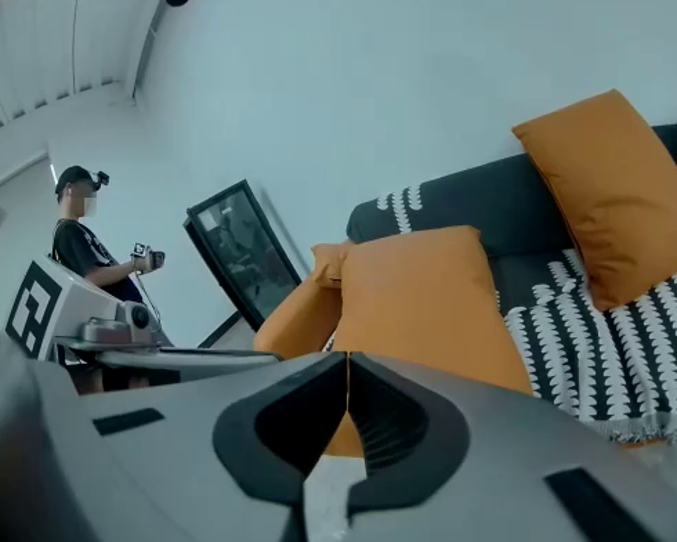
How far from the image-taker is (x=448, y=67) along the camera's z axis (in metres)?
0.417

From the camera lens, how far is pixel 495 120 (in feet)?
1.466

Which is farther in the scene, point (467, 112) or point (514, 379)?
point (467, 112)

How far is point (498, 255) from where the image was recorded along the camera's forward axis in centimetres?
58.7

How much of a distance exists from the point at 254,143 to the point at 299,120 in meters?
0.349

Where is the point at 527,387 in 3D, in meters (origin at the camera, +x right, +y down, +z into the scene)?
(0.241, 0.160, 0.196)

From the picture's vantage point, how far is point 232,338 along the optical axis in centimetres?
196.8

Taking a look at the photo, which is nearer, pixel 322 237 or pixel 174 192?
pixel 322 237

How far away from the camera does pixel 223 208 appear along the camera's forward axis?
3.543 feet

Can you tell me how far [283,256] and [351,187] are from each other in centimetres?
63.3

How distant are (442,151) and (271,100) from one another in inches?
31.85

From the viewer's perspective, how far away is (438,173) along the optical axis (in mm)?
646

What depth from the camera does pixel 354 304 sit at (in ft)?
1.346

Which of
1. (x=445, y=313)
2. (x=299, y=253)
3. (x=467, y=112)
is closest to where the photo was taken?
(x=445, y=313)

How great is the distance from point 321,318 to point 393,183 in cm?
57.5

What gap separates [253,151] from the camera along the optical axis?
1.022 meters

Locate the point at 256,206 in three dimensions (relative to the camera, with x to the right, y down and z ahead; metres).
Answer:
(-0.479, -0.364, 1.133)

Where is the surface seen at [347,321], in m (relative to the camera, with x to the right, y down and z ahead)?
(0.016, 0.096, 0.393)

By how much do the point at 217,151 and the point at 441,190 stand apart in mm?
1398

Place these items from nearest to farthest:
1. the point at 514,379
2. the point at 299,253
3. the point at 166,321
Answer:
the point at 514,379
the point at 299,253
the point at 166,321

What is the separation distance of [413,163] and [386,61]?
0.379 m

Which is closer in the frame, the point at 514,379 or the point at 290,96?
the point at 514,379

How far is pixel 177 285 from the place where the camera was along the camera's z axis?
177.9 cm
